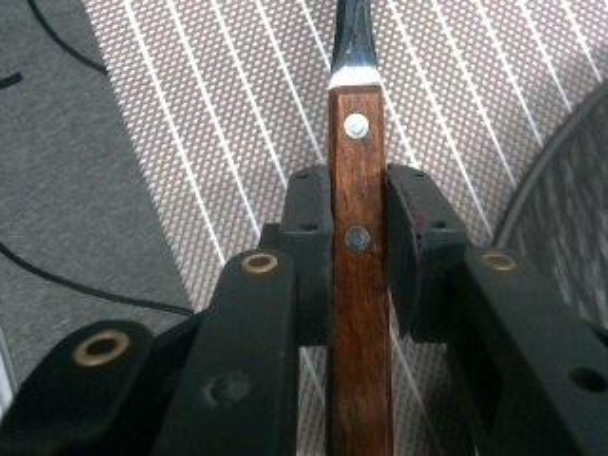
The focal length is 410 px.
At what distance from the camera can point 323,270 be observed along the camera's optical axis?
0.082 meters

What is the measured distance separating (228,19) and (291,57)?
0.026m

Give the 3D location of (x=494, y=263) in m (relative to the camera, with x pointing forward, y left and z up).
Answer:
(0.073, -0.035, -0.006)

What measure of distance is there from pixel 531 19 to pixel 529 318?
0.390 ft

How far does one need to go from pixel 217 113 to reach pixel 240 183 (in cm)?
2.5

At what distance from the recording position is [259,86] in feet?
0.461

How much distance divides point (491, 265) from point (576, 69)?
0.102 meters

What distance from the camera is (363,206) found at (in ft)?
0.331

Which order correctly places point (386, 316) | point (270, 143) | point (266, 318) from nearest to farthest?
point (266, 318)
point (386, 316)
point (270, 143)

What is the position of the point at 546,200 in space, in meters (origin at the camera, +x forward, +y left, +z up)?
(0.128, -0.079, 0.009)

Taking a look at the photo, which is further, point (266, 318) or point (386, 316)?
point (386, 316)

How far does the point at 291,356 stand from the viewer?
0.060 m

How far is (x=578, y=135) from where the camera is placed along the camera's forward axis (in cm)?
12.7

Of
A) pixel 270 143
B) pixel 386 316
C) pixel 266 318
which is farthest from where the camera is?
pixel 270 143

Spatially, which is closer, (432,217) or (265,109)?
(432,217)

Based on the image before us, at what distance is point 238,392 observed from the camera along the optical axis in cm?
5.2

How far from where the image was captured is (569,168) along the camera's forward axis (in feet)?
0.419

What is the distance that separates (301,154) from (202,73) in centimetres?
4.4

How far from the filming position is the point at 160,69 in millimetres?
143

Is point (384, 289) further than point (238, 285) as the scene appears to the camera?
Yes

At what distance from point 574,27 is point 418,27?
0.053 metres

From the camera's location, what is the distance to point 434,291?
8.1cm

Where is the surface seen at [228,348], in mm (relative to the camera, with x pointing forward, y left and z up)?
(58, 10, -17)
